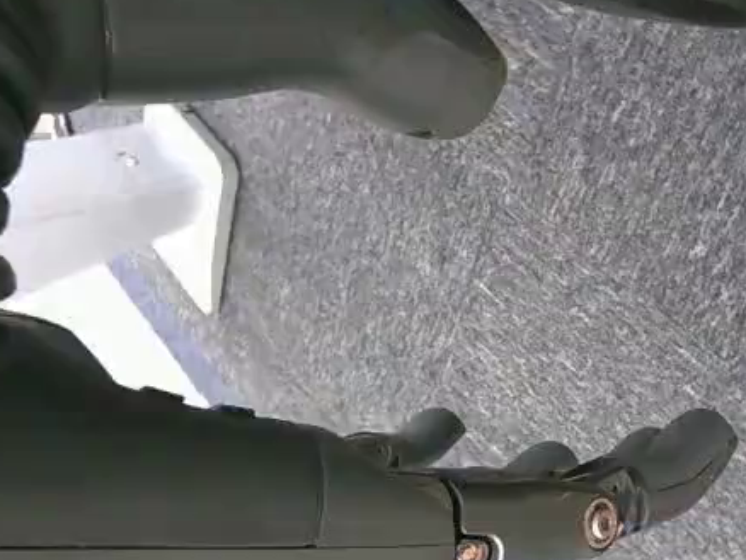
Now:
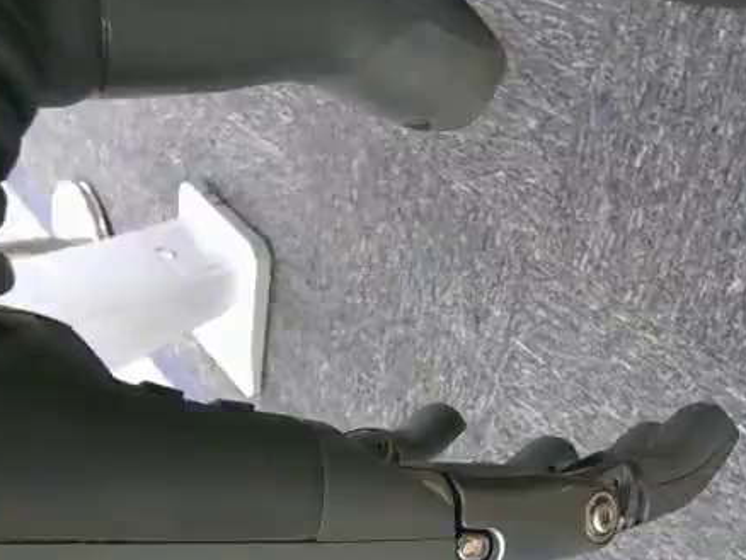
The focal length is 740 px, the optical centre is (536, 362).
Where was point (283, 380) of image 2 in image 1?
[242, 299]
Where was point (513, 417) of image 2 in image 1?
[470, 359]
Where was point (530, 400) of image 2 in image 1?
[488, 344]
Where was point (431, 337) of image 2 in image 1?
[396, 271]
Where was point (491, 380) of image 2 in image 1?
[451, 320]
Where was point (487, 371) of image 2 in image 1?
[449, 311]
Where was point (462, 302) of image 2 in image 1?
[429, 239]
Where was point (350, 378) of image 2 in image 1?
[310, 305]
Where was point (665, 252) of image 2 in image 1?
[633, 210]
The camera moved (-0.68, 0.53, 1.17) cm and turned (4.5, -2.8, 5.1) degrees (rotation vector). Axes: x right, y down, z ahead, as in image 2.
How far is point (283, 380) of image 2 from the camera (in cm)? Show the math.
Same point in image 1: (242, 299)
Lens distortion: small
Without the rotation = (242, 299) rotated by (-4.5, 2.8, -5.1) degrees = (282, 382)
Shift in y = 382 - 380 = 2 px, too small to triangulate
Depth by eye ≈ 155.9 cm
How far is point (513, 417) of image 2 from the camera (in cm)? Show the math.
Same point in image 1: (470, 359)
Lens distortion: small
Without the rotation = (470, 359) rotated by (-4.5, 2.8, -5.1) degrees = (509, 421)
Shift in x = 509 - 513 = -4 px, too small to triangulate
Depth by eye ≈ 105.1 cm
